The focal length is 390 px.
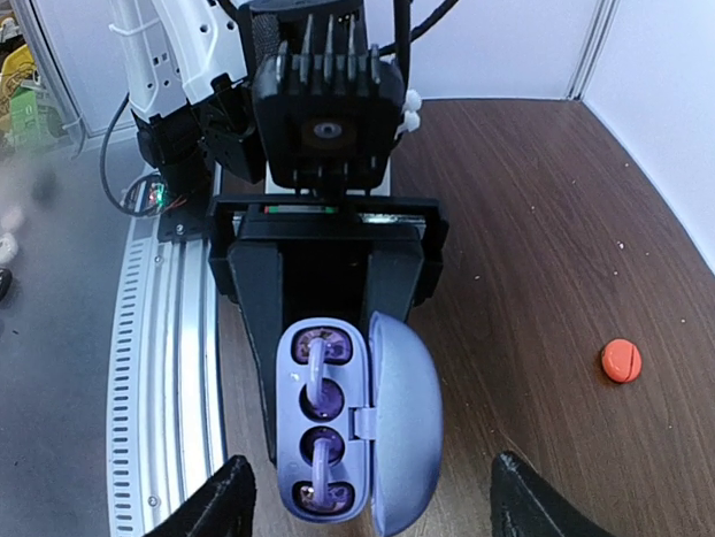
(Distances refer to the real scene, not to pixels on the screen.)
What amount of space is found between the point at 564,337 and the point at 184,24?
451mm

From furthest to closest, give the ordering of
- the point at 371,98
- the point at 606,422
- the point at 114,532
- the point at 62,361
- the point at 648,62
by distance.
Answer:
the point at 648,62, the point at 62,361, the point at 606,422, the point at 114,532, the point at 371,98

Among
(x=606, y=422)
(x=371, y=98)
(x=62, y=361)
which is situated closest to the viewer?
(x=371, y=98)

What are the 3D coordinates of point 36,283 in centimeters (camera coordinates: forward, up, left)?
(40.9, -2.0, 44.1)

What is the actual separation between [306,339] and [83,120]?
0.720 m

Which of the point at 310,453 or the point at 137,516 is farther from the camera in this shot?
the point at 137,516

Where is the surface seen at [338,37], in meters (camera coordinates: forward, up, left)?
(0.082, 0.055, 0.005)

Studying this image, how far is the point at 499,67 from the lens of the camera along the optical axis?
2.150 ft

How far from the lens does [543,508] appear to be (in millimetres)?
61

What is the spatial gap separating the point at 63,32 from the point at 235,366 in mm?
591

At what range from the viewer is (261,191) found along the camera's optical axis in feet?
1.625

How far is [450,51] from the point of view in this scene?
0.612 meters

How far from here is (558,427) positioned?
327mm

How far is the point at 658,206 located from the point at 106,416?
820 mm

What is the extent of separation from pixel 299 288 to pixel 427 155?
1.429 ft

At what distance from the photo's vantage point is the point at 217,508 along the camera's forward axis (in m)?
0.068

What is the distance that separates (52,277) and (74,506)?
0.298 meters

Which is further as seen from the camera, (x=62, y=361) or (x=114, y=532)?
(x=62, y=361)

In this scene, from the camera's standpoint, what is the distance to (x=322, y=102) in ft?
0.270

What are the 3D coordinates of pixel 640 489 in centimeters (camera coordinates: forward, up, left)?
(28.1, -22.7, -29.0)

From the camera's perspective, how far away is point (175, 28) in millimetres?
209

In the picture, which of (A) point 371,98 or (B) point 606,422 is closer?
(A) point 371,98

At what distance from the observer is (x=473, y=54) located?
62.6 centimetres
